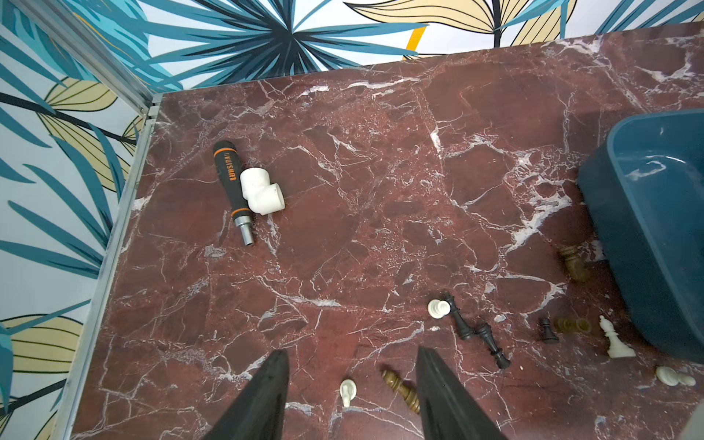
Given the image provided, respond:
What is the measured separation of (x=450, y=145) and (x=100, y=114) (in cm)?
57.6

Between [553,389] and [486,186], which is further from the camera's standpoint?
[486,186]

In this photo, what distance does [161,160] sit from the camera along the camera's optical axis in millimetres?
399

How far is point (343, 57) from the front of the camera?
0.437m

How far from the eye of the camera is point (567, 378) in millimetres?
254

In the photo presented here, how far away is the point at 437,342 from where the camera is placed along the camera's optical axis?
0.907 feet

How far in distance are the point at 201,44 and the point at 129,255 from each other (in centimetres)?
32.9

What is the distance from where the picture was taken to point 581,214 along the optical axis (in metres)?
0.309

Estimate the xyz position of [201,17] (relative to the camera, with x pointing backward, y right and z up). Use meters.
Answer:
(-0.371, -0.226, 0.284)

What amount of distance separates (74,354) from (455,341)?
1.713 ft

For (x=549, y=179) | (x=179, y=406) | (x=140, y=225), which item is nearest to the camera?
(x=179, y=406)

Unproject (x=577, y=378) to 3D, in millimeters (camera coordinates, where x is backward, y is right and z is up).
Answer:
(-253, 234, -155)

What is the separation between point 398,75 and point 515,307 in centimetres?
36.3

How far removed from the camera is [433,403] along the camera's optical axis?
0.252ft

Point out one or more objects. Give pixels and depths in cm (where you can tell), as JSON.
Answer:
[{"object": "white pipe elbow", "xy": [261, 190], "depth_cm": 32.4}, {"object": "teal storage box", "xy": [647, 228]}]

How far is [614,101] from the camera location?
1.180 ft

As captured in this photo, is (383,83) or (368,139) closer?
(368,139)

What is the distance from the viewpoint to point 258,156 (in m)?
0.385
